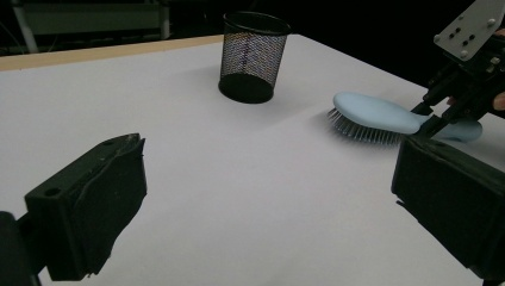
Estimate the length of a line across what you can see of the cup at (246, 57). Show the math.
Physical size ≈ 7.6 cm
Edges: (222, 55), (280, 60)
Size in pixels = √((280 − 222)² + (60 − 55)²) = 58 px
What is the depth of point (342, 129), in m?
0.343
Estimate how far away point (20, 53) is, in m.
1.500
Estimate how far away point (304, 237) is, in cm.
21.0
